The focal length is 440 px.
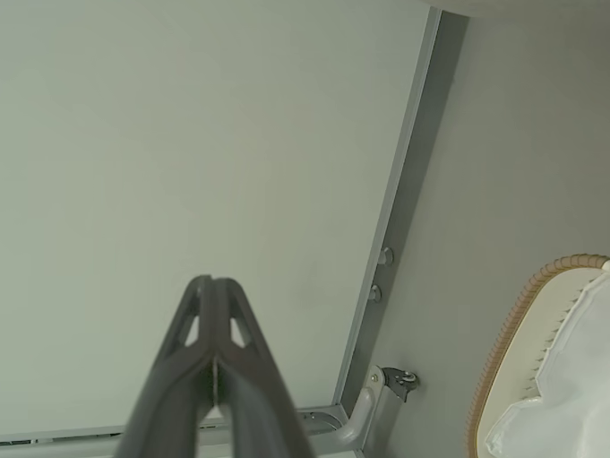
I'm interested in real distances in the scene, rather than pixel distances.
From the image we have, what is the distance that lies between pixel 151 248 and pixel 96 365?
0.285 metres

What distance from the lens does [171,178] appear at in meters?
0.695

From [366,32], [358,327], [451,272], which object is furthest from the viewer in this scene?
[358,327]

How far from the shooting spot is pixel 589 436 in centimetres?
48.3

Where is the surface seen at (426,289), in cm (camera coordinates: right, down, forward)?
(21.6, 11.2, 86.3)

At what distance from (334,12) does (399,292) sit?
53.2cm

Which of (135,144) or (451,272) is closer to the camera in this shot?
(135,144)

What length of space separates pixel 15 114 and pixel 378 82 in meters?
0.538

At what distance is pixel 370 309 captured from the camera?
40.75 inches

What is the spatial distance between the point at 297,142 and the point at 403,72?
0.180 m

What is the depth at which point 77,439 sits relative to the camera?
84.7cm

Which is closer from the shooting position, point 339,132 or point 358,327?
point 339,132

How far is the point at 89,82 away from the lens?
1.972 feet

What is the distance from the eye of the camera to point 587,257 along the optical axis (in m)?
0.407

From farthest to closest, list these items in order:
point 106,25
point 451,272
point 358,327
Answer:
point 358,327 > point 451,272 > point 106,25

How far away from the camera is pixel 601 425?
475 millimetres

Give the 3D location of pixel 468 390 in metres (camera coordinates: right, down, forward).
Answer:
(0.257, 0.259, 0.746)

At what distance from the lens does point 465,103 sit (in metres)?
0.788

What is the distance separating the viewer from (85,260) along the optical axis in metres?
0.697

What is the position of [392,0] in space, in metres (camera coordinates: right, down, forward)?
(0.114, -0.311, 0.684)

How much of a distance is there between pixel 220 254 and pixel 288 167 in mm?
190

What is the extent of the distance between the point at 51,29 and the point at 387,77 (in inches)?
19.10

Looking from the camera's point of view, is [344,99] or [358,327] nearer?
[344,99]
